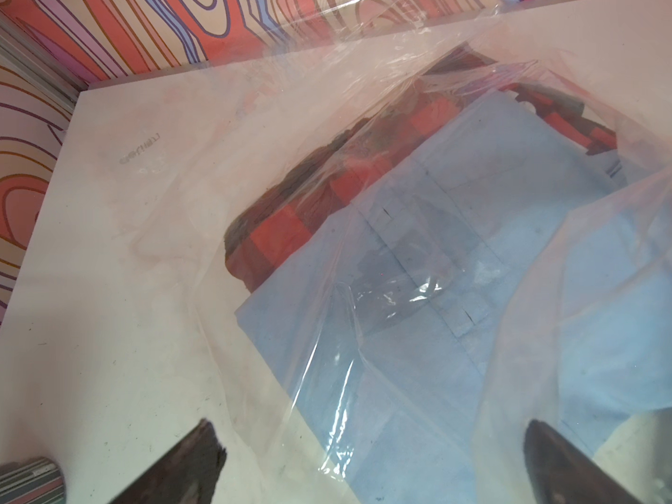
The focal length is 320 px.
Gripper needs to go left or right to reach the bag near (x=404, y=297)? Reply in plain English. Answer: For alignment with the bag near (x=404, y=297), the direction of travel is right.
how far till the fingertips are even with the bag near (x=404, y=297)
Use millimetres. Reply in plain English. Answer: The approach-axis offset between the TCP and the bag near (x=404, y=297) is 123 millimetres.
